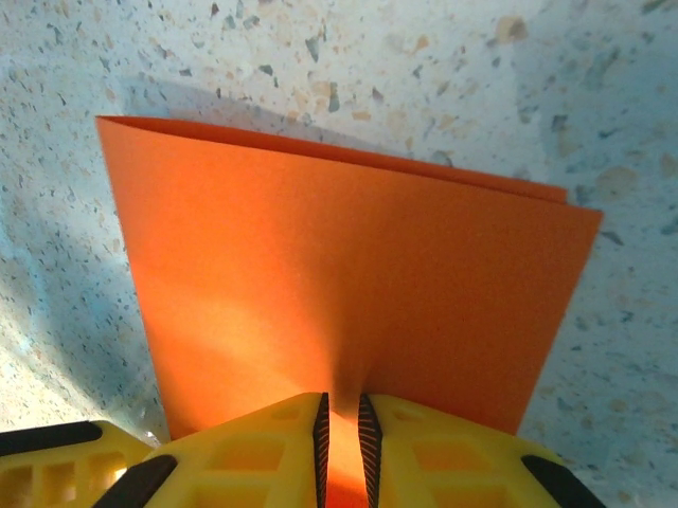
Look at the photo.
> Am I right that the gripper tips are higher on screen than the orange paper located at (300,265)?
no
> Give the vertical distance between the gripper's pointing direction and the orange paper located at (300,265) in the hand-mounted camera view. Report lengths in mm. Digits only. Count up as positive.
34
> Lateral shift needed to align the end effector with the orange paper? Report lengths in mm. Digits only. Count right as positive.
-9
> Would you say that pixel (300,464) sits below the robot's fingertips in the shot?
yes
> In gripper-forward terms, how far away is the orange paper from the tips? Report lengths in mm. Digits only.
6
